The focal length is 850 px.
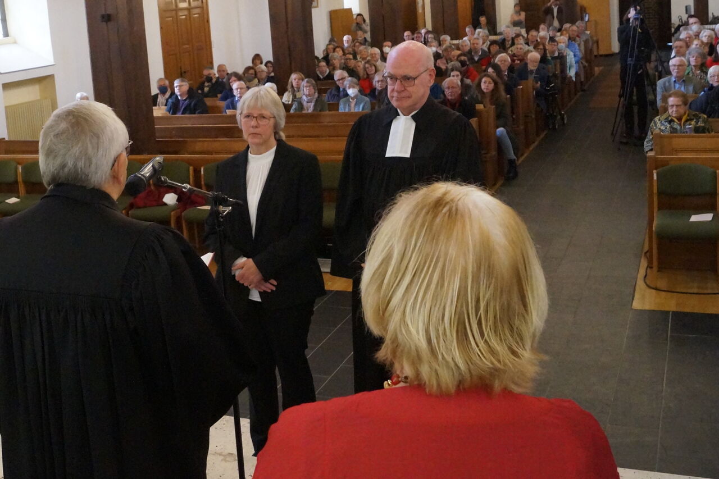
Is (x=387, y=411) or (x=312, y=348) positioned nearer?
(x=387, y=411)

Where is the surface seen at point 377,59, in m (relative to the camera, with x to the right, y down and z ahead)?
(0.30, -2.97, 14.03)

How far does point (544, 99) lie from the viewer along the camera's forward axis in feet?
38.8

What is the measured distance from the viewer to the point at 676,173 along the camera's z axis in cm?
600

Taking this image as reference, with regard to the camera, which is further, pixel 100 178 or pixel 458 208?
pixel 100 178

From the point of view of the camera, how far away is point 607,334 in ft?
16.1

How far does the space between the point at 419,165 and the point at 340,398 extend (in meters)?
1.95

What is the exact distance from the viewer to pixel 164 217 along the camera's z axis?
705 cm

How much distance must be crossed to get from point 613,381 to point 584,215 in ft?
11.6

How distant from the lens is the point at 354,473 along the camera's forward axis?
1133 mm

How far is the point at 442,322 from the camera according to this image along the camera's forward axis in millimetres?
1184

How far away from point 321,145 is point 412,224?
6.50m

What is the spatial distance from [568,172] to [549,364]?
17.4 ft

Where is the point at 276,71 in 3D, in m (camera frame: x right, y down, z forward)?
(-1.22, -2.47, 12.53)

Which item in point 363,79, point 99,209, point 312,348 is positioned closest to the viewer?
point 99,209

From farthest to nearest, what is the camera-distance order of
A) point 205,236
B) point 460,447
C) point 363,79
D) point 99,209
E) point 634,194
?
point 363,79 → point 634,194 → point 205,236 → point 99,209 → point 460,447

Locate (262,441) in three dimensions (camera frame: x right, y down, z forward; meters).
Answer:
(-0.39, 0.82, 3.45)

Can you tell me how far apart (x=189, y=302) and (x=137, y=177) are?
0.40 m

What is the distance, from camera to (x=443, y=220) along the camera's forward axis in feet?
3.96

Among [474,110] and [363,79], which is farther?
[363,79]

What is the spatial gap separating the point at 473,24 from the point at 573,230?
17.9 m

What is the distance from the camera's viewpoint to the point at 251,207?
3.27m

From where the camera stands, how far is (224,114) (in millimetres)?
9805
